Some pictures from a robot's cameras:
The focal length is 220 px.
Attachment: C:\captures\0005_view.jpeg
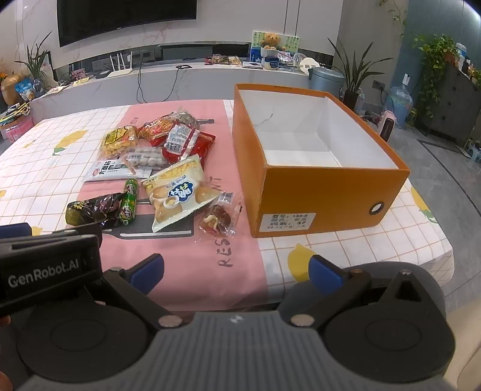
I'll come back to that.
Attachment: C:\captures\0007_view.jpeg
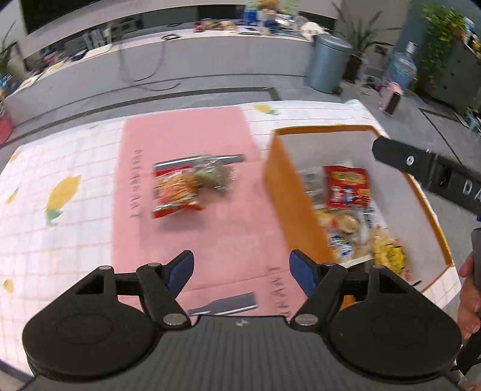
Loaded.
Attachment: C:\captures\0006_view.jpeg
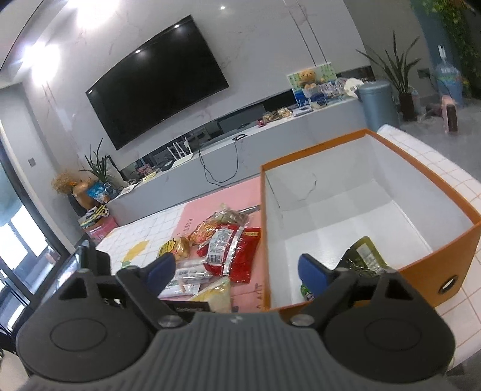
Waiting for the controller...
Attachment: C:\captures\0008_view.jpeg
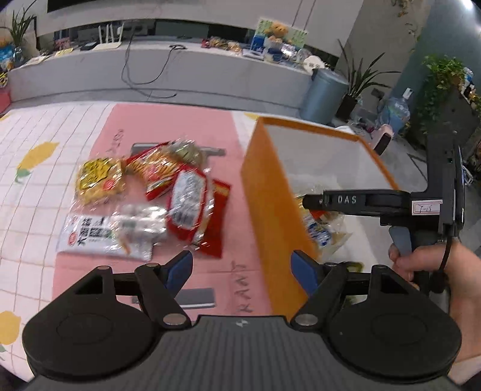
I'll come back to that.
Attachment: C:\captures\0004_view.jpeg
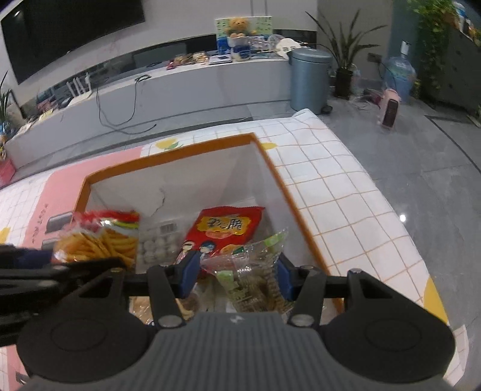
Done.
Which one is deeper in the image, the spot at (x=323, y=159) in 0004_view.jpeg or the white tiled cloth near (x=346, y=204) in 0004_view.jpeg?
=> The spot at (x=323, y=159) in 0004_view.jpeg
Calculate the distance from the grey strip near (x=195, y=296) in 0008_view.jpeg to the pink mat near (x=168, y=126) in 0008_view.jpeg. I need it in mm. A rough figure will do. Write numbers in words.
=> Three hundred fifty-nine millimetres
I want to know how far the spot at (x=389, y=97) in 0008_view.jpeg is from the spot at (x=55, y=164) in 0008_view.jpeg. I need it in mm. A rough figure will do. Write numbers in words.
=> Two thousand seven hundred three millimetres
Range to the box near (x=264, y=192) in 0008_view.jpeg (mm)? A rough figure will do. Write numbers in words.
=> Two hundred ninety-three millimetres
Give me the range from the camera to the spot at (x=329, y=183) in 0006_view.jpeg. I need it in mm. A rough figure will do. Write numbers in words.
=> Four hundred twenty-two millimetres
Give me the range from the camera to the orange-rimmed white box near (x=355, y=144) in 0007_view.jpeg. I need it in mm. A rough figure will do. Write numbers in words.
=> Three hundred ninety-seven millimetres
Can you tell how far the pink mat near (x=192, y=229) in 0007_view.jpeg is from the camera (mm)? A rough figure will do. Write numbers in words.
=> Three hundred fifty millimetres
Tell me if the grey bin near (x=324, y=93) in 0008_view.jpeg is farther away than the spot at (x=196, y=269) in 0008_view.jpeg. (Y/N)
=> Y
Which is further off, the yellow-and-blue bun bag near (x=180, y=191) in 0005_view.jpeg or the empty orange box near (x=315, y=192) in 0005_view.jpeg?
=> The yellow-and-blue bun bag
